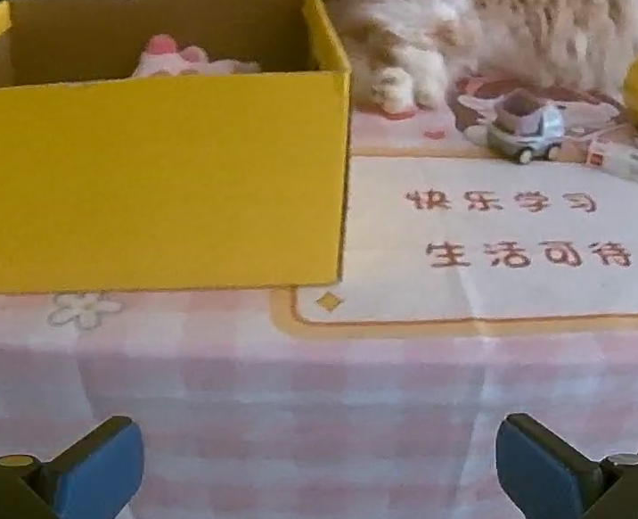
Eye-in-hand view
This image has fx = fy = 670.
Q: Quick sanity check: the spot at (552, 7) more than 50 inches out from the camera?
A: No.
Q: Please report the distance between the lens and the spot at (543, 285). Measure in inches. Roughly is fine.
A: About 14 inches.
Q: Find the distance between the spot at (94, 214) and the camera. Measure in inches. Roughly is fine.
A: About 12 inches.
Q: Would you say the spot at (141, 374) sits under 5 inches away from the camera?
A: No.
Q: Is the spot at (133, 351) nearer to the point the photo was taken from than the spot at (394, 229)?
A: Yes.
Q: need distance the spot at (552, 7) to the spot at (133, 351)
Measure in inches. Roughly is fine.
A: About 21 inches.
